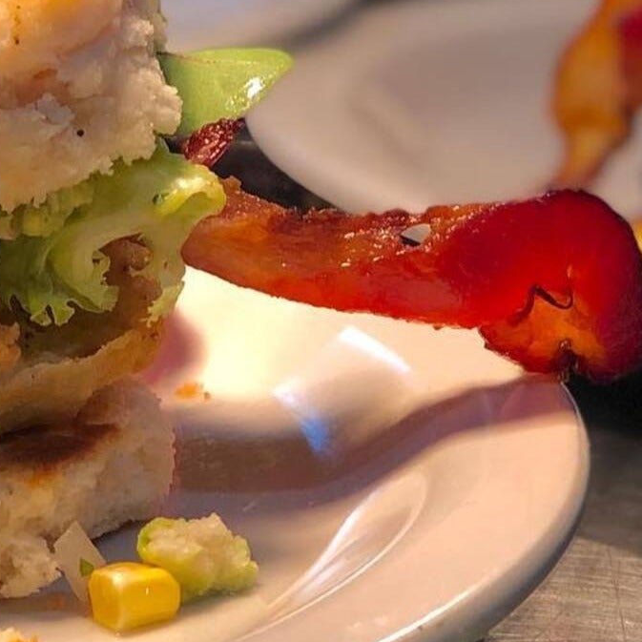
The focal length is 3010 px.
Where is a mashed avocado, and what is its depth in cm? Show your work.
Location: (199, 555)
Edge pixels: (138, 533), (258, 576)
Apparent span = √((258 − 138)² + (576 − 533)²) = 127 px
Real span ≈ 1.4 cm
Distance = focal length × real span ÷ apparent span = 3010 × 1.4 ÷ 127 = 33.2 cm
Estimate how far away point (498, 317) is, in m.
0.360
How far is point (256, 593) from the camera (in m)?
0.333
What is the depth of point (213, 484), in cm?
36.4
